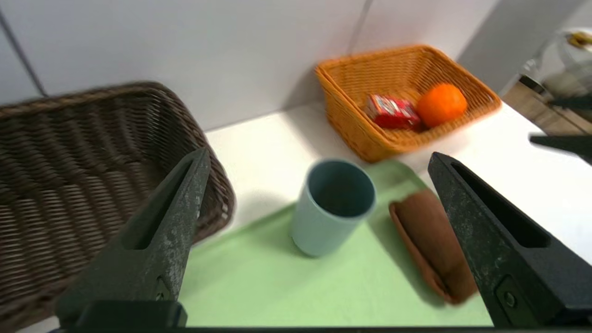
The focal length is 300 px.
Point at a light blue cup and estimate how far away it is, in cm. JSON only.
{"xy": [336, 204], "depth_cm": 35.2}
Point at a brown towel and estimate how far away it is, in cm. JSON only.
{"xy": [418, 214], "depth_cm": 35.1}
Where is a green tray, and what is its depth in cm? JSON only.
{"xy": [255, 285], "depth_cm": 32.1}
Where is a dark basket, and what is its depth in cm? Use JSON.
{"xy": [95, 142], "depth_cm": 32.5}
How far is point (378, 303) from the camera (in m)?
0.333
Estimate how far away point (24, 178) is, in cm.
30.6
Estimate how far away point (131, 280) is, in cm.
6.5
